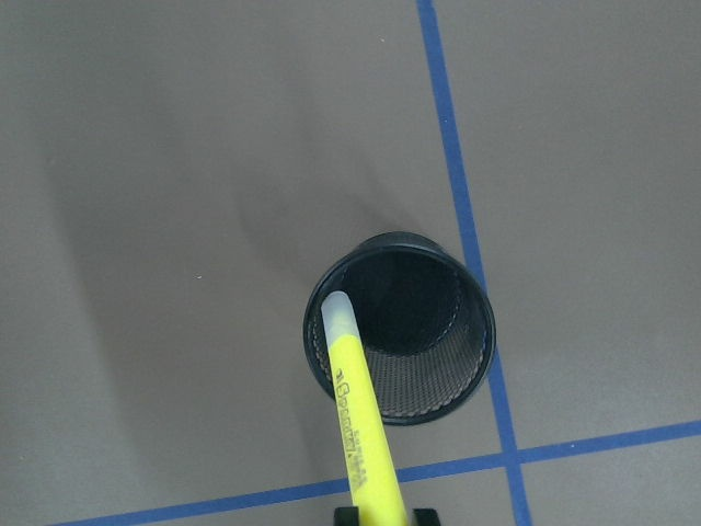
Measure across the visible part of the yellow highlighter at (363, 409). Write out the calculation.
Real span ≈ 1.6 cm
Endpoints: (338, 417), (377, 406)
Apparent span = √((377 − 338)² + (417 − 406)²) = 41 px
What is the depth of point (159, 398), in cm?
36.2
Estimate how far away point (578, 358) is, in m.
0.330
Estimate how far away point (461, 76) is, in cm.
30.9
